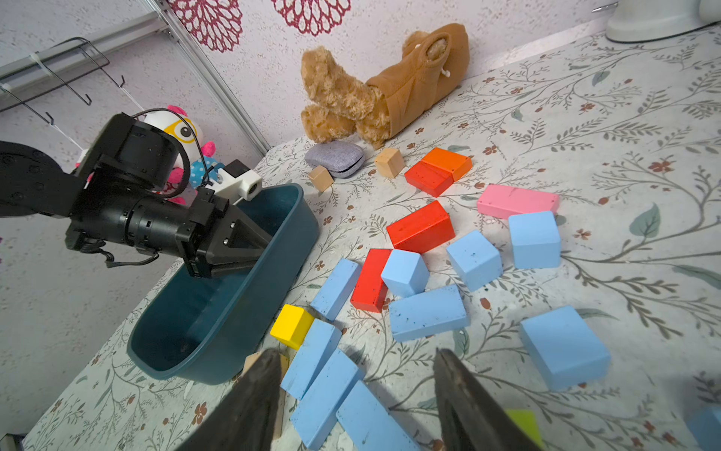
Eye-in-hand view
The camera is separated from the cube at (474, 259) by 20 cm.
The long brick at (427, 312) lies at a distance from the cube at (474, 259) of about 5 cm.
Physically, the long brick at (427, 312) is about 6 cm in length.
